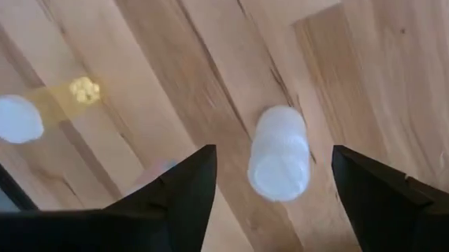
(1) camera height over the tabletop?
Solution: The camera is 0.169 m above the tabletop.
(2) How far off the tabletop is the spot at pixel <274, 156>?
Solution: Relative to the tabletop, the height of the spot at pixel <274, 156> is 0.057 m.
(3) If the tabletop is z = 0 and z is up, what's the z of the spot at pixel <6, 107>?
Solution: Measured up from the tabletop, the spot at pixel <6, 107> is at 0.061 m.
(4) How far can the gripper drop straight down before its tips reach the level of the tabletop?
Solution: The fingertips are 0.072 m off the tabletop.
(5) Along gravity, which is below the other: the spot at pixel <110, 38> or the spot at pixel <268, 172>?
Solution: The one that's lower is the spot at pixel <110, 38>.
